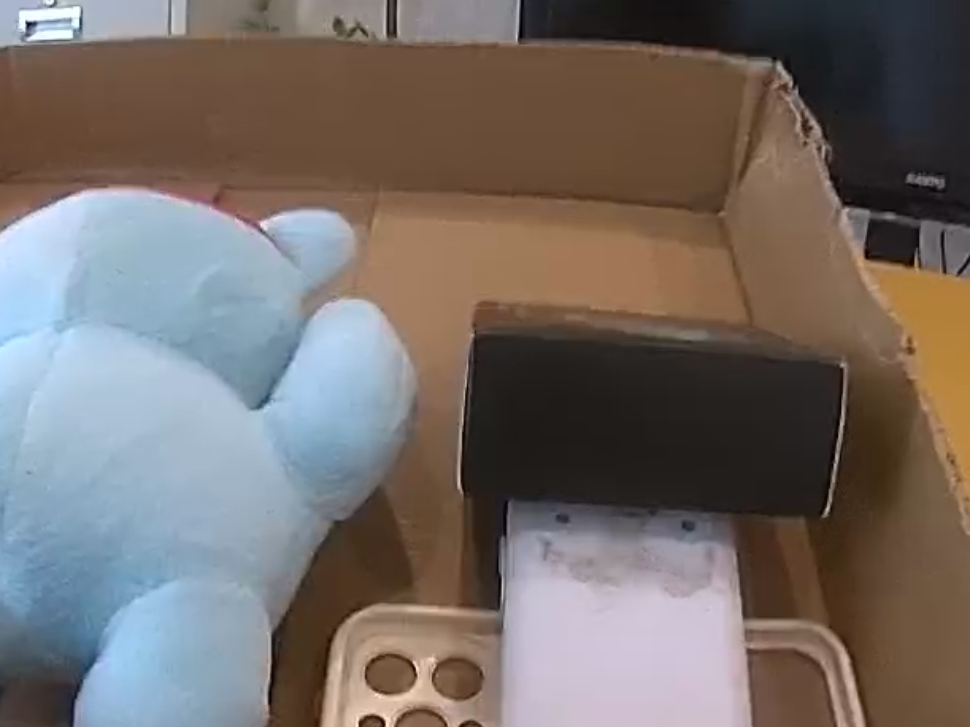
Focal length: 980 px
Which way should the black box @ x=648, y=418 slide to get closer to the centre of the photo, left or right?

Left

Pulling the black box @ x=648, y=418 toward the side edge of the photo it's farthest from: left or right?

Left

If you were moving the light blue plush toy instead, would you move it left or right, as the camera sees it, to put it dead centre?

Right

